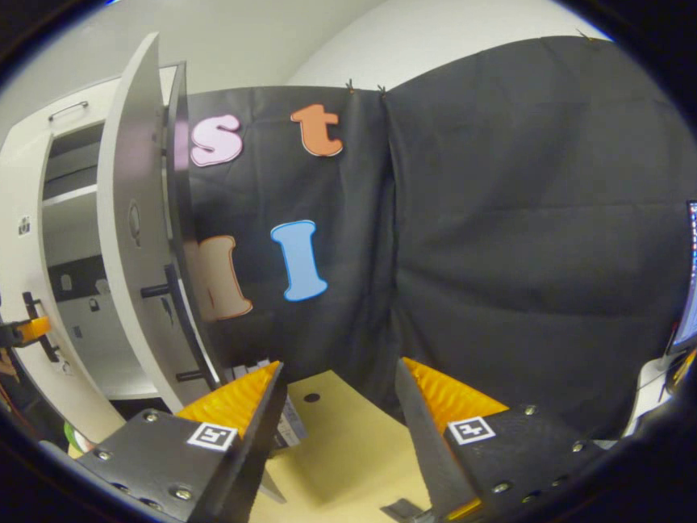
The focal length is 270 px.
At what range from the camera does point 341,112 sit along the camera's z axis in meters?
0.847

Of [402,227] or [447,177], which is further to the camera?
[402,227]

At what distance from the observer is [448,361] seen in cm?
85.0

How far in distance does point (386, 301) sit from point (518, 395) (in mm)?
670

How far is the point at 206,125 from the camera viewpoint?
0.651m

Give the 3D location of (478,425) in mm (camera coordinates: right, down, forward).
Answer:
(47, 65, 65)

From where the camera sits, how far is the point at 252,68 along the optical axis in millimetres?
1416

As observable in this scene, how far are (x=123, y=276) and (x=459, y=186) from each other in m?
0.816

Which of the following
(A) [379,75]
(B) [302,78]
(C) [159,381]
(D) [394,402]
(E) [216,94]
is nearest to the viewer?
(C) [159,381]

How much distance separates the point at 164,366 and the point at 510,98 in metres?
0.913

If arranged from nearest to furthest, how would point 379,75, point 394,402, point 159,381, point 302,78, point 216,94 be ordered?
1. point 159,381
2. point 216,94
3. point 379,75
4. point 394,402
5. point 302,78

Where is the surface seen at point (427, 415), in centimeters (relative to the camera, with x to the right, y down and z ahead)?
(3.3, 7.1, 8.4)

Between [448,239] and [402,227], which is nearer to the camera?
[448,239]

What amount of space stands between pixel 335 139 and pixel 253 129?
0.299m

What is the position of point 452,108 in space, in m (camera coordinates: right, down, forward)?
(0.343, -0.557, 0.649)

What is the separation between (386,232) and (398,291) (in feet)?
0.901

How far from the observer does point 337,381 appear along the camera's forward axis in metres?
0.886

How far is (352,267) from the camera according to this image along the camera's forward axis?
0.929 meters

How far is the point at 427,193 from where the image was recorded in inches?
32.80

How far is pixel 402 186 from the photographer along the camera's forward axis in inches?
36.99

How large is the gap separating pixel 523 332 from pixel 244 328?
889 mm

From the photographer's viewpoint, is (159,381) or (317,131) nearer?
(159,381)

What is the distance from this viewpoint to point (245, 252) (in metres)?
0.784
